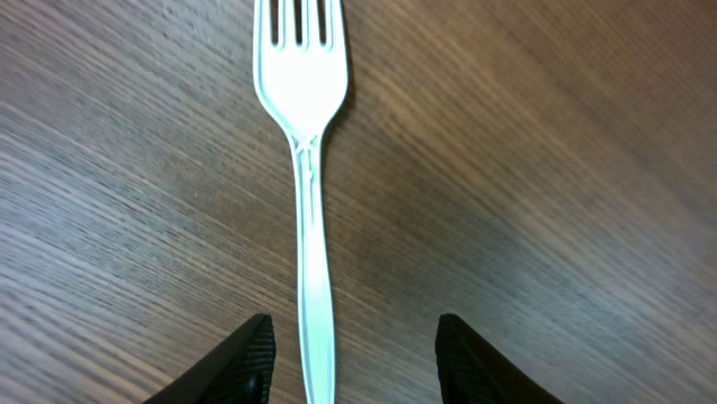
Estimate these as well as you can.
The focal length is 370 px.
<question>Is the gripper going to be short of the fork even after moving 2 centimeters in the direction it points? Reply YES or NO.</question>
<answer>YES</answer>
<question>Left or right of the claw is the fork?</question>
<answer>left</answer>
